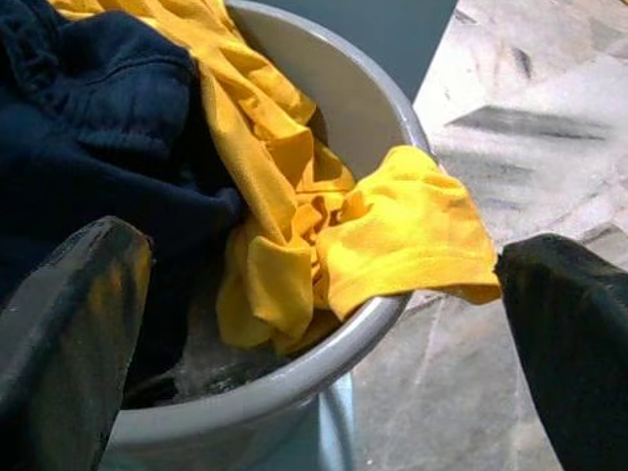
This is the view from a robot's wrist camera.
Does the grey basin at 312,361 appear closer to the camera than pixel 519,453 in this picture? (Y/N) Y
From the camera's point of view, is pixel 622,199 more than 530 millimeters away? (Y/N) Y
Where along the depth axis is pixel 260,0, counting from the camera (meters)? 0.403 meters
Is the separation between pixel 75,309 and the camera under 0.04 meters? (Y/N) N
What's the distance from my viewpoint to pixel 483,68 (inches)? 50.2 inches
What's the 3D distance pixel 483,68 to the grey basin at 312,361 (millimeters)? 1198 millimeters
